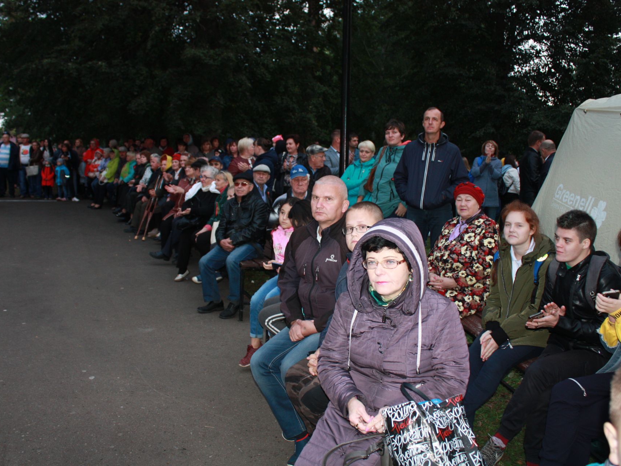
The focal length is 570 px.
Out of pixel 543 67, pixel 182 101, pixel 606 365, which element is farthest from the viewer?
pixel 543 67

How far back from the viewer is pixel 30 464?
11.9ft

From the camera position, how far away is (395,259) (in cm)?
277

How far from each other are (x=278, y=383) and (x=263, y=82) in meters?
15.9

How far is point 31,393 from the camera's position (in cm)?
460

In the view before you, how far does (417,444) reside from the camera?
2.25 meters

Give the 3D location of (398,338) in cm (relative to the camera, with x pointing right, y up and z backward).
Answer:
(42, -51, -274)

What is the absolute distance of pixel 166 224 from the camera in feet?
32.2

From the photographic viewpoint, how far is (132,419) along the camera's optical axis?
422 centimetres

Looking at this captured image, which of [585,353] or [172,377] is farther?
[172,377]

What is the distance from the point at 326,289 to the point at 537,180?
22.8ft

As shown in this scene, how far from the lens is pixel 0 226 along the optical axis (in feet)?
40.1

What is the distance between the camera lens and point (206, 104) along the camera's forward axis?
17253 millimetres

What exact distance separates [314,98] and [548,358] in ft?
57.1

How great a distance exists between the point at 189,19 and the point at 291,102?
4.30 metres

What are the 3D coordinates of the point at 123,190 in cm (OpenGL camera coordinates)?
(-468, 106, -1425)

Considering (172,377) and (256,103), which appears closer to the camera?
(172,377)

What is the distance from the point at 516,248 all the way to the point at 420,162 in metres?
2.77

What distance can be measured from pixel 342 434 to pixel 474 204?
2735 millimetres

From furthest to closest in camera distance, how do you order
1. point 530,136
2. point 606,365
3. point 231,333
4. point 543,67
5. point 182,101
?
point 543,67 > point 182,101 > point 530,136 > point 231,333 > point 606,365

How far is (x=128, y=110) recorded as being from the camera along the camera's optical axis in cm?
1710

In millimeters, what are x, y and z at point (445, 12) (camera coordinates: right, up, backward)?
(5262, 8625, -22229)

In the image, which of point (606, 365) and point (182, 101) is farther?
point (182, 101)
